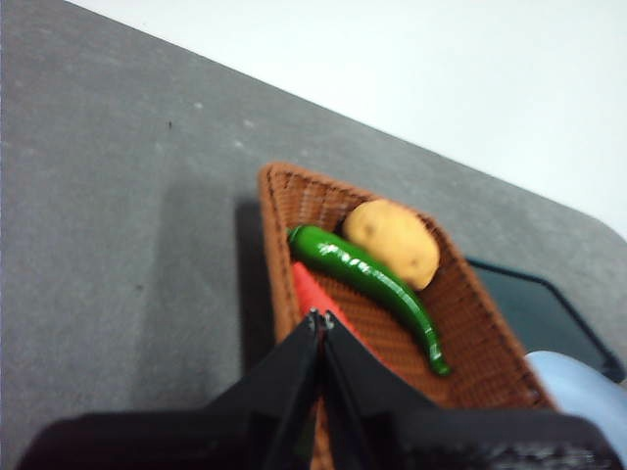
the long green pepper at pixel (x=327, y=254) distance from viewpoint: 35.9 cm
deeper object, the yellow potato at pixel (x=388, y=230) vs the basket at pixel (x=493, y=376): the yellow potato
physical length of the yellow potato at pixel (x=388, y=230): 8.7 cm
